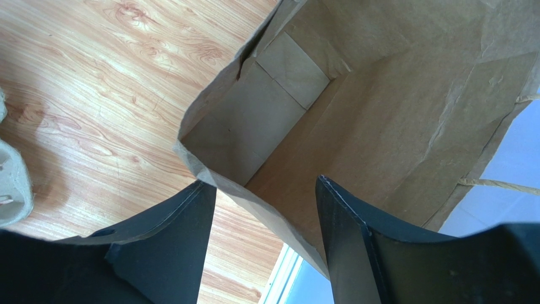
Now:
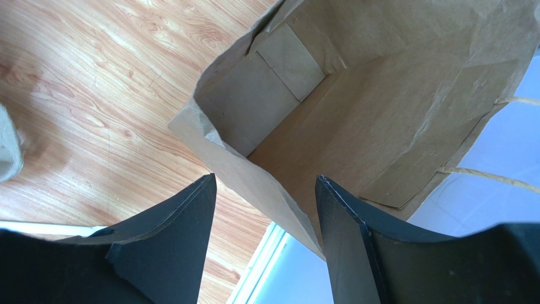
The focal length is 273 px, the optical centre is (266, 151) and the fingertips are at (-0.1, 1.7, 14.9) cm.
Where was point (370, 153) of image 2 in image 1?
[382, 163]
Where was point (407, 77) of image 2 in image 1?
[415, 77]
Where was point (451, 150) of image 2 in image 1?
[471, 158]
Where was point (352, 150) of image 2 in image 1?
[363, 161]
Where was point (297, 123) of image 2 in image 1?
[304, 133]
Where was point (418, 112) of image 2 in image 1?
[431, 115]
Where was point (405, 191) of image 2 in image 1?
[424, 208]
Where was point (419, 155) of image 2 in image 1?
[436, 164]
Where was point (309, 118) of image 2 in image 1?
[317, 127]
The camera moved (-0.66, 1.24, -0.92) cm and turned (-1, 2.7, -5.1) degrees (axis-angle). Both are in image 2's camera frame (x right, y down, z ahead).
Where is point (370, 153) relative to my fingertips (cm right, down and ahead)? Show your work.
Match in image 1: (382, 163)
Lens distortion: small
Without the rotation = (382, 163) rotated by (1, -2.7, 5.1) degrees = (366, 168)
Parallax in y = 168 - 153 = 15 px
Pixels from centre = 168 - 151 = 17 px
Depth = (focal length * move down - pixels from centre * move ahead) / parallax = (273 * 1.24 - 17 * (-0.92)) / 15 = (338.52 - (-15.64)) / 15 = 354.16 / 15 = 23.6 cm
Right of the camera = (x - centre x) * depth / focal length = (370 - 266) * 23.6 / 273 = 9.0 cm
Down from the camera = (y - centre y) * depth / focal length = (153 - 151) * 23.6 / 273 = 0.2 cm
Offset = (right, down, depth) - fingertips = (9.0, 0.2, 23.6) - (-0.1, 1.7, 14.9) = (9.1, -1.5, 8.7) cm
Between the fingers? no
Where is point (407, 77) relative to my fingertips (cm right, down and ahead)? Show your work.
Match in image 1: (415, 77)
Lens distortion: small
Without the rotation = (415, 77) rotated by (1, -2.7, 5.1) degrees = (405, 86)
Parallax in y = 86 - 77 = 9 px, too small to triangulate
Depth by eye ≈ 26.7 cm
Right of the camera ≈ 14.0 cm
Down from the camera ≈ -7.3 cm
Offset = (right, down, depth) - fingertips = (14.0, -7.3, 26.7) - (-0.1, 1.7, 14.9) = (14.1, -9.0, 11.8) cm
Between the fingers? no
